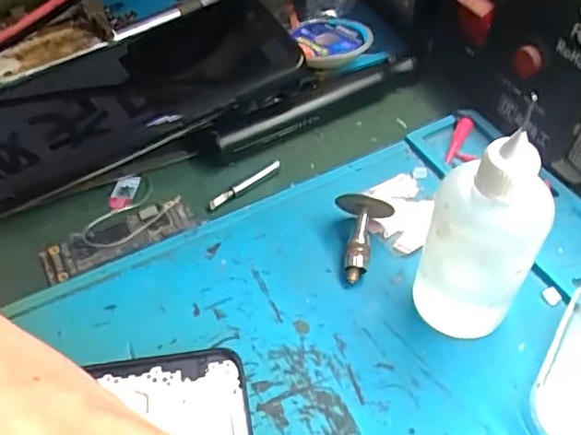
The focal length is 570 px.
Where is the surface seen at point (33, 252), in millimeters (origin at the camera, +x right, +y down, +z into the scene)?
(-109, 15, 242)

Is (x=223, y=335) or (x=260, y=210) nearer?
(x=223, y=335)

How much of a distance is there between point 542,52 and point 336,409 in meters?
0.16

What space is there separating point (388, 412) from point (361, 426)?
1.0cm

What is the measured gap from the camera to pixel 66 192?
255mm

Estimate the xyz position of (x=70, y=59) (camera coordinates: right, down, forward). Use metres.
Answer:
(-0.115, -0.083, 0.298)

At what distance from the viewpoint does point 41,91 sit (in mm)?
297

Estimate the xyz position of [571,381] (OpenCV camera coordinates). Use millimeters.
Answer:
(96, 56, 195)

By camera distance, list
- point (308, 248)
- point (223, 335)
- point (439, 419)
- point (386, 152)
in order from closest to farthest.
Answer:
point (439, 419), point (223, 335), point (308, 248), point (386, 152)

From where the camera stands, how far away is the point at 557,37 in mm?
223

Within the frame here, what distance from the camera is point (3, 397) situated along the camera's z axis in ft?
0.43

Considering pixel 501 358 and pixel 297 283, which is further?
pixel 297 283

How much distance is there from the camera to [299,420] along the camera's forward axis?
191mm

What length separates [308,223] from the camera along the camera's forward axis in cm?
24.4

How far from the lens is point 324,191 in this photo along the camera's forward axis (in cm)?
25.5

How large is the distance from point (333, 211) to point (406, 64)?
0.10m

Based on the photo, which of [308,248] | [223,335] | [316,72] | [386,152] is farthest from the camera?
[316,72]

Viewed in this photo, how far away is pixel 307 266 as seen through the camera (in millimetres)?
231

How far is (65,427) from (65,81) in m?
0.22

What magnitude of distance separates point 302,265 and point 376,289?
0.03 m

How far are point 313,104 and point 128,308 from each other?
129 millimetres

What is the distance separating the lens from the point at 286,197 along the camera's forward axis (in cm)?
25.4
